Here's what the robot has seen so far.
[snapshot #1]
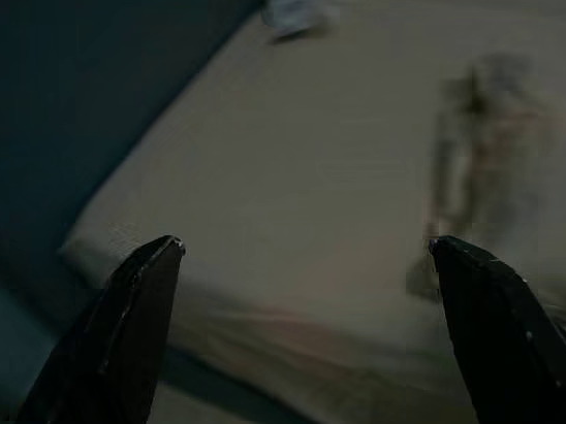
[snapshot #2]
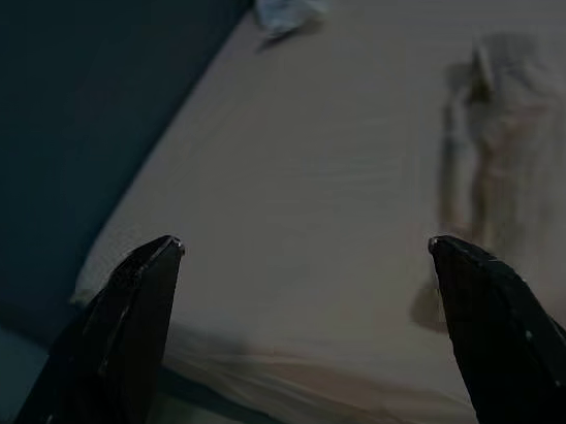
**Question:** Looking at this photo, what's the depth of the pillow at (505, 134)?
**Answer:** 16.7 inches.

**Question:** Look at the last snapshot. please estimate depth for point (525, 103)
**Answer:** 16.6 inches.

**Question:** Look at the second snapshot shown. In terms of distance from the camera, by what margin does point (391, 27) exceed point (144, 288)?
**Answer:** 26.8 inches.

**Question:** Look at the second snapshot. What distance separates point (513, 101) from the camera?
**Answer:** 17.2 inches.

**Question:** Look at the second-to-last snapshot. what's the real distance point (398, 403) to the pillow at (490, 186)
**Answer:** 9.8 inches.

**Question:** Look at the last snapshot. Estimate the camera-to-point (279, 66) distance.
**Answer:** 30.2 inches.

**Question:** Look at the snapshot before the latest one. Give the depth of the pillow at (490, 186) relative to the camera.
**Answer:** 17.7 inches.

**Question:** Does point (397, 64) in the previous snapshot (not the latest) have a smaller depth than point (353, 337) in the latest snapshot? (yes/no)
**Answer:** No.

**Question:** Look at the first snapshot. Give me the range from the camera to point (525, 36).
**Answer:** 32.2 inches.

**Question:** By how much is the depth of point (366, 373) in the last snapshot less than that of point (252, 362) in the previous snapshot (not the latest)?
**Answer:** 4.6 inches.

